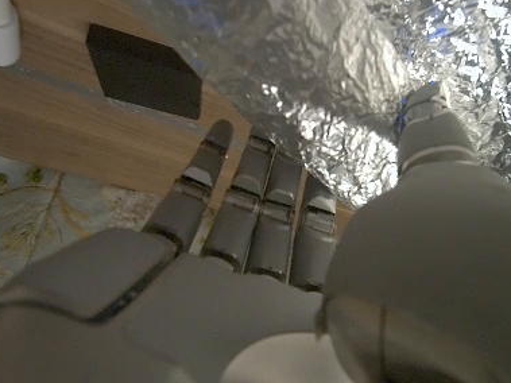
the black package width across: 2.5 inches
